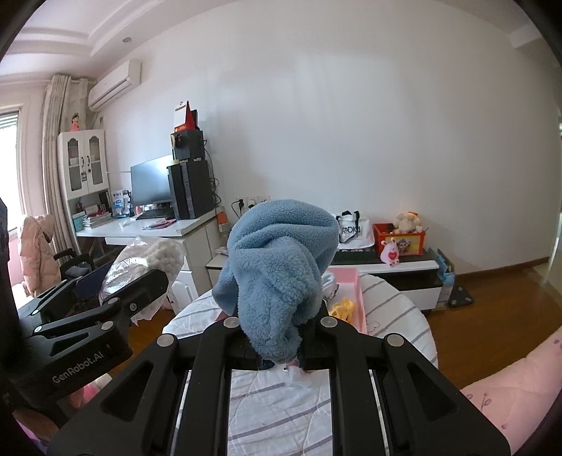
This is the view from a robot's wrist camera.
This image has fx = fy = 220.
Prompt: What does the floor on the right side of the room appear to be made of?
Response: The floor appears to be made of brown wood or a wood-look laminate.

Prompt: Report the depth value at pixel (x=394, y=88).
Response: approximately 1.11 meters

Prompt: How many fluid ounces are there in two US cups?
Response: 16 fluid ounces

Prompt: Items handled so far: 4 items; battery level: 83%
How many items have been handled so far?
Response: The number of items handled so far is 4 items.

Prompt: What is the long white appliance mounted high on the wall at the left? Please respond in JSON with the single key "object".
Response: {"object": "air conditioner"}

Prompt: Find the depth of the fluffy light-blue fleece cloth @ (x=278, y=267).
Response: approximately 0.07 meters

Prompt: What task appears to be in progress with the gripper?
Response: Picking up or moving a cloth

